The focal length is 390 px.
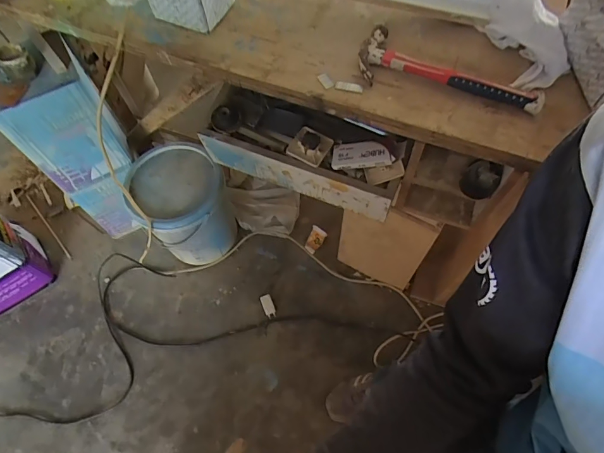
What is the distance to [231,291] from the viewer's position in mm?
1377

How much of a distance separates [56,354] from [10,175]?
31.33 inches

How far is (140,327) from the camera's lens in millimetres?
1335

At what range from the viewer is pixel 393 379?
42.1 centimetres

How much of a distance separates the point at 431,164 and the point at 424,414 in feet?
1.728

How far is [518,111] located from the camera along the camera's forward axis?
0.653 meters

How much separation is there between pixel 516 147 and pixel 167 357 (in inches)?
45.87

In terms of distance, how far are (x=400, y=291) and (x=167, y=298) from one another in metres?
0.831

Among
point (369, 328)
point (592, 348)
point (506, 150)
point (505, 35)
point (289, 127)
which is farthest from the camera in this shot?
point (369, 328)

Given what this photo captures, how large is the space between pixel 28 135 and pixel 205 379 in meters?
0.853

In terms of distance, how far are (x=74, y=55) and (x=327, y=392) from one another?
4.219ft

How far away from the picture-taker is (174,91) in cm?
100.4

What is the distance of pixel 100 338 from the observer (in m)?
1.323

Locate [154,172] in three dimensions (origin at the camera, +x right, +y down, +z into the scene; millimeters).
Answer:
(-464, -170, 1223)

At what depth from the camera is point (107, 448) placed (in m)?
1.156

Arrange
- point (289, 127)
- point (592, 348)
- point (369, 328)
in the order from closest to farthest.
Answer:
point (592, 348) → point (289, 127) → point (369, 328)

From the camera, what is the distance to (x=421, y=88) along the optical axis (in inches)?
27.02

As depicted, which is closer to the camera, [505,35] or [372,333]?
[505,35]

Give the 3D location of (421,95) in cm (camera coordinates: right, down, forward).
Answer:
(20.8, -22.8, 67.9)

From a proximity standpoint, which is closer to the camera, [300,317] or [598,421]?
[598,421]

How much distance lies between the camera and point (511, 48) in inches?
27.89

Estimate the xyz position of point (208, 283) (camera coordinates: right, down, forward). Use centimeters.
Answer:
(-35.2, 21.6, 146.7)
